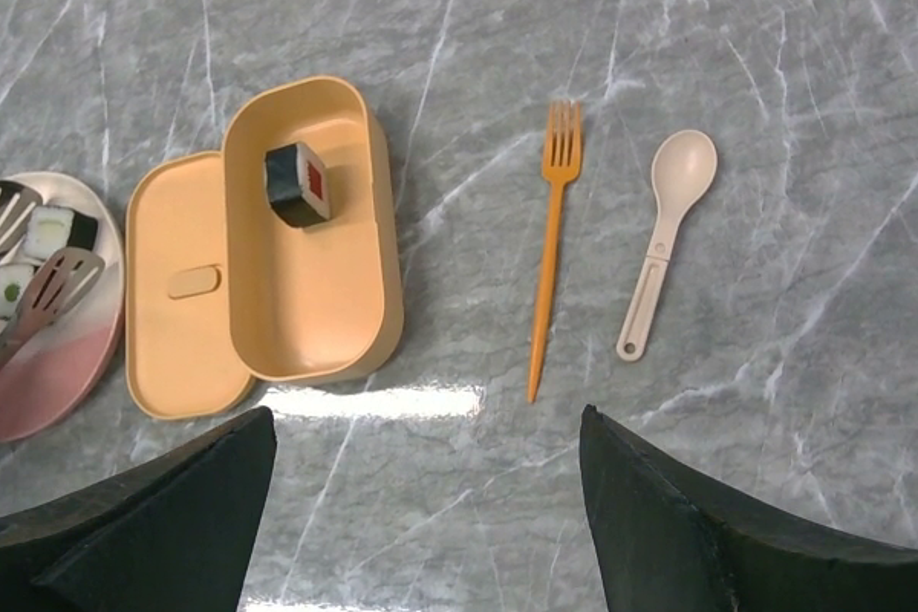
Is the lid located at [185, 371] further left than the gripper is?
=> yes
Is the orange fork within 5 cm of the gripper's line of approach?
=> no
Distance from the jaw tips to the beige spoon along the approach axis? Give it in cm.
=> 21.4 cm
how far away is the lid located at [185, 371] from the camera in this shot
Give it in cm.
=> 40.7 cm
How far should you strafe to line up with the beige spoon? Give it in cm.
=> right 13.9 cm
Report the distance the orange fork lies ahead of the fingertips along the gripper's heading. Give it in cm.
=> 25.3 cm
